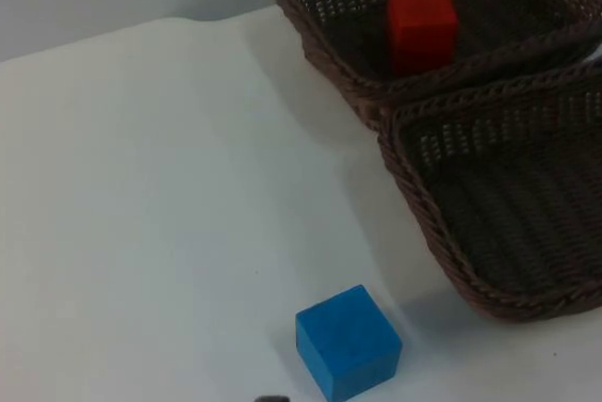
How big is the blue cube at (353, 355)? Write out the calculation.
Actual size ~ 6.6 cm
Edge pixels: (326, 300), (370, 388)
Size in the image = sqrt((370 - 326)**2 + (388 - 300)**2) = 98 px
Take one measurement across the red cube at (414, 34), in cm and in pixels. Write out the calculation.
Actual size ~ 5.5 cm
Edge pixels: (388, 34), (456, 34)
Size in the image = 456 - 388 = 68 px
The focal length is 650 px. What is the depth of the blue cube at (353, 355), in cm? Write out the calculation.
Depth = focal length * actual size / size in the image = 650 * 6.6 / 98 = 43.8 cm
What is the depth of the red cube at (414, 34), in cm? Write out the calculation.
Depth = focal length * actual size / size in the image = 650 * 5.5 / 68 = 52.6 cm
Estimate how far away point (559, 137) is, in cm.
52.9
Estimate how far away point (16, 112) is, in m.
0.609
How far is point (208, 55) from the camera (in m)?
0.641
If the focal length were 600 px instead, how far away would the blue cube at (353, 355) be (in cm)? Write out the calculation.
Depth = focal length * actual size / size in the image = 600 * 6.6 / 98 = 40.4 cm
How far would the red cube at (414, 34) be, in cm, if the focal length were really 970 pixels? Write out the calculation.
Depth = focal length * actual size / size in the image = 970 * 5.5 / 68 = 78.5 cm
